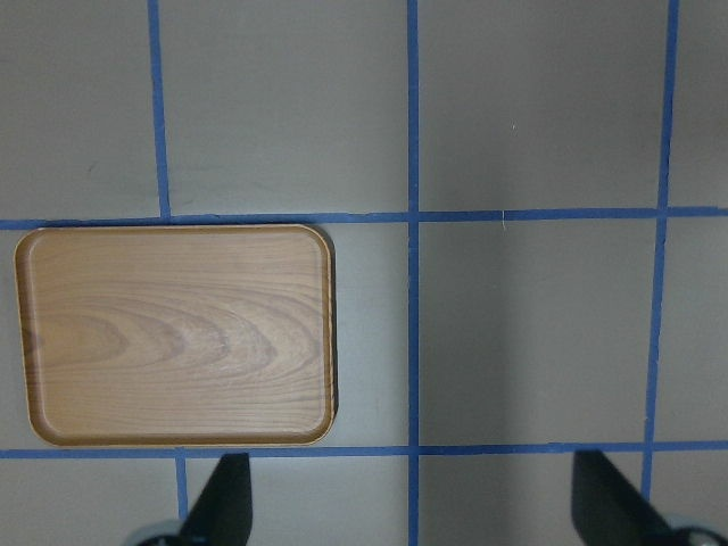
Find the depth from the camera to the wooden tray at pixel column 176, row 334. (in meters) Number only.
0.528
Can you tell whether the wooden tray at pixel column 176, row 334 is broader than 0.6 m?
No
